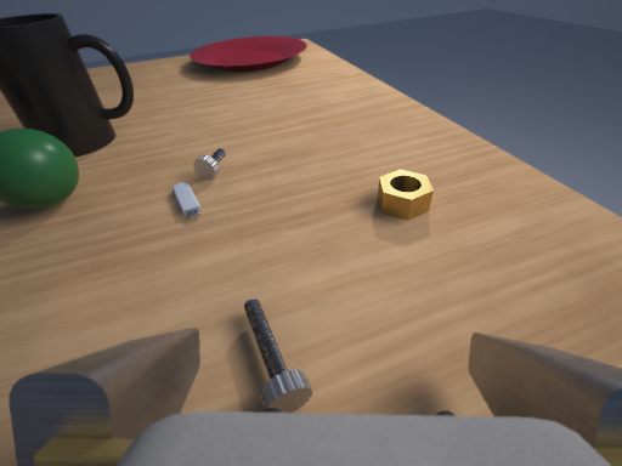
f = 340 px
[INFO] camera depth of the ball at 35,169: 22.3 centimetres
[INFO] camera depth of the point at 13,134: 22.4 centimetres
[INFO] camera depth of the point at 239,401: 14.1 centimetres
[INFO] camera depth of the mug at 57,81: 28.3 centimetres
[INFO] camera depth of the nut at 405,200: 21.5 centimetres
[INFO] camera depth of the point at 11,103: 28.7 centimetres
